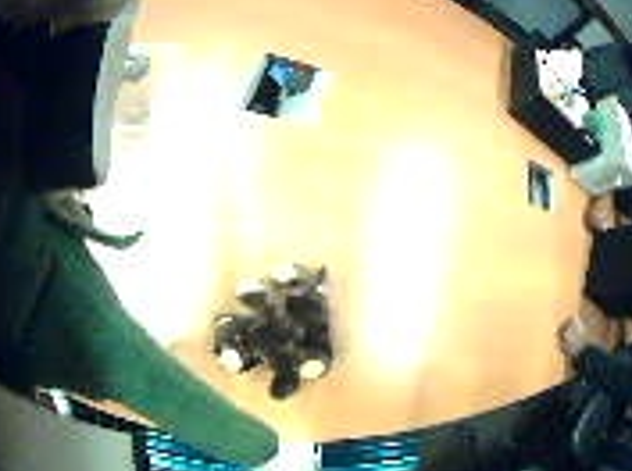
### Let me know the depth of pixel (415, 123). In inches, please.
~22.2 in.

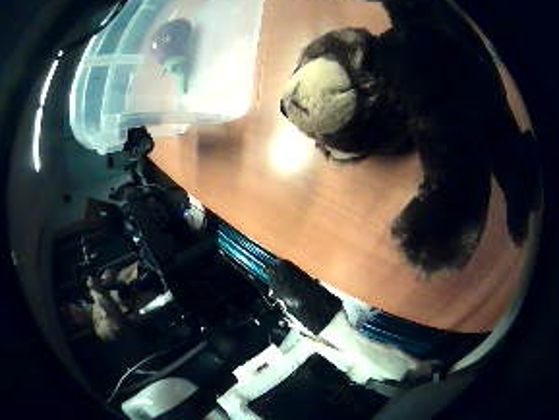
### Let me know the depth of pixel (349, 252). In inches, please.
~5.9 in.

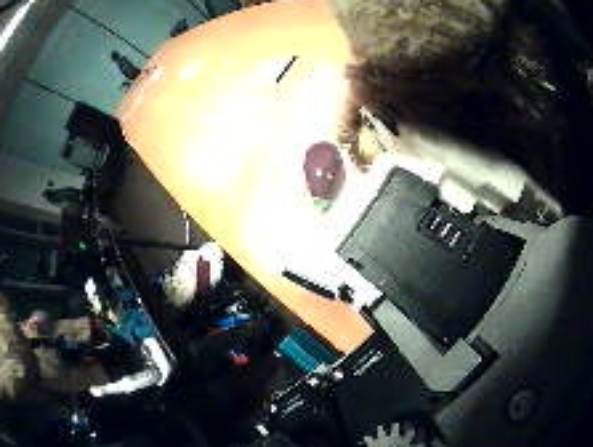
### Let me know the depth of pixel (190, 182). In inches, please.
~29.4 in.

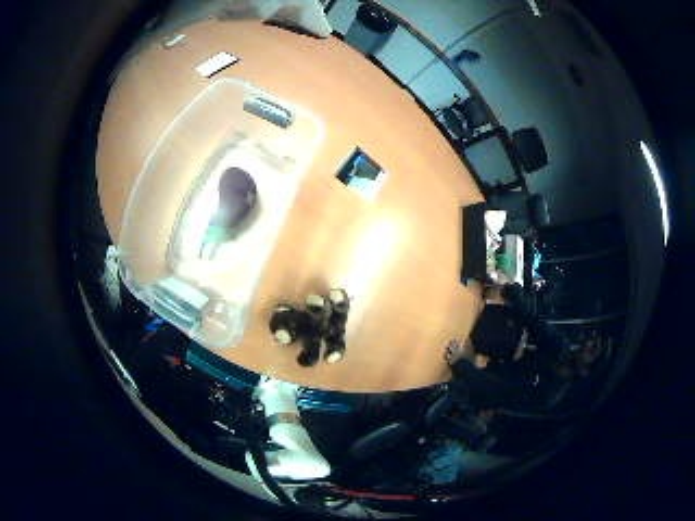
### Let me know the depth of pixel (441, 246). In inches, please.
~27.0 in.

